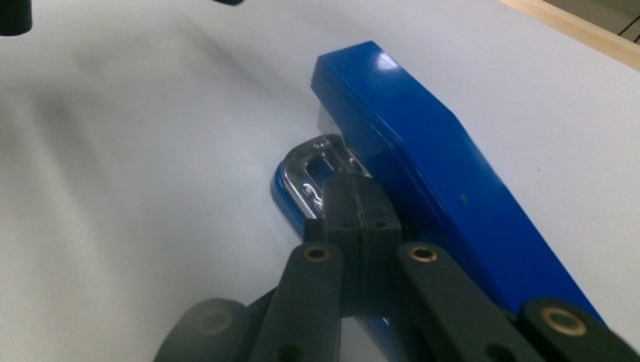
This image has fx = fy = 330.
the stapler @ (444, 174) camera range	0.09 m.
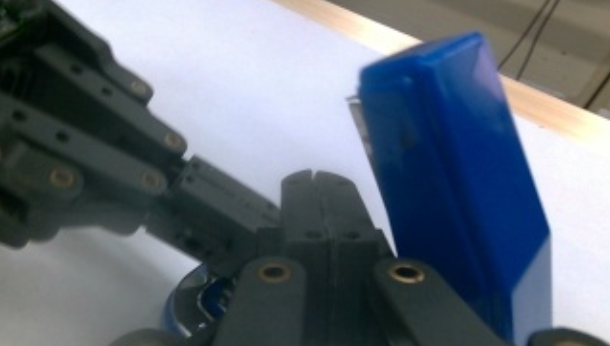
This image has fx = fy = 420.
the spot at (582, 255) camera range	0.20 m.
